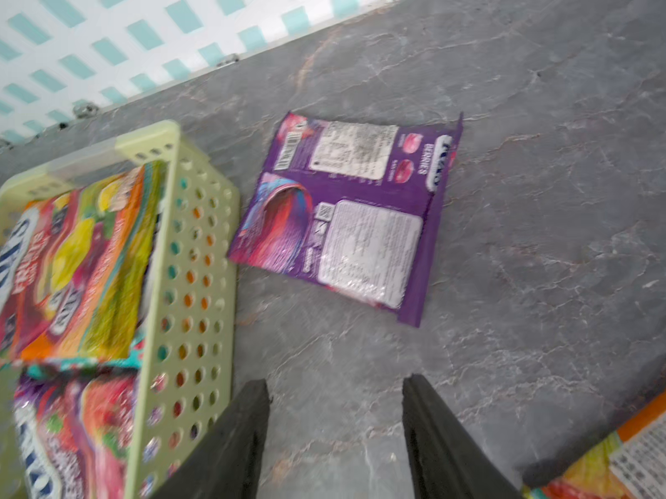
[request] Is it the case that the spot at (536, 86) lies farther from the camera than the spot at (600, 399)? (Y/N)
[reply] Y
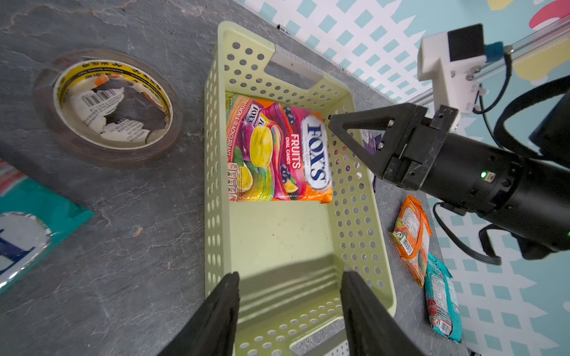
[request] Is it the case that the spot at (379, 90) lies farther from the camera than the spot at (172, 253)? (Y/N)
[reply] Y
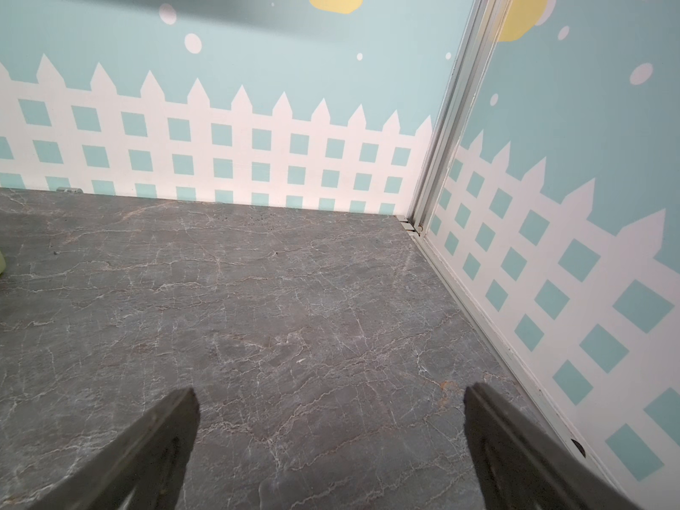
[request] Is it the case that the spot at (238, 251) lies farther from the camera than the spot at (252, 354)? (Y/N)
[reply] Y
